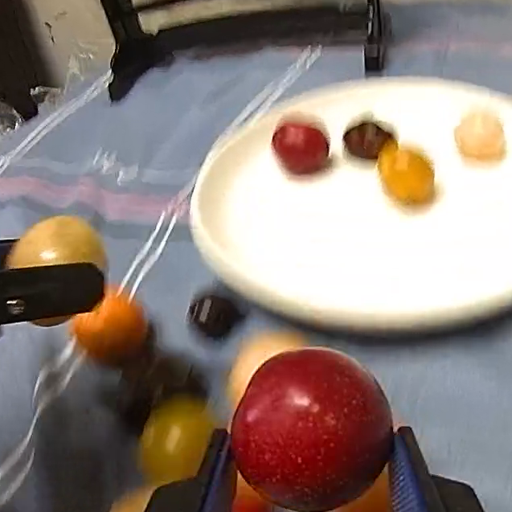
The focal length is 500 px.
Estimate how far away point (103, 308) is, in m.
0.257
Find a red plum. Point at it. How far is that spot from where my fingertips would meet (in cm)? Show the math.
Where the fingertips would meet: pixel (320, 453), depth ≈ 12.9 cm
Red plum: pixel (313, 430), depth ≈ 10.0 cm
Forward = object depth - fingertip depth = 10.0 - 12.9 = -2.9 cm
Right of the fingertips ≈ -0.2 cm
Down from the fingertips ≈ -1.3 cm
Total distance = sqrt(forward^2 + right^2 + down^2) = sqrt((-2.9)^2 + (-0.2)^2 + (-1.3)^2) = 3.2 cm
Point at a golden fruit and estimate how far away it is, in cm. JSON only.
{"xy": [56, 249], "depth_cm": 16.5}
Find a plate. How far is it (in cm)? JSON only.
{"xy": [470, 241], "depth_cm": 28.6}
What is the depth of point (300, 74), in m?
0.508
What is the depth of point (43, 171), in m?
0.456
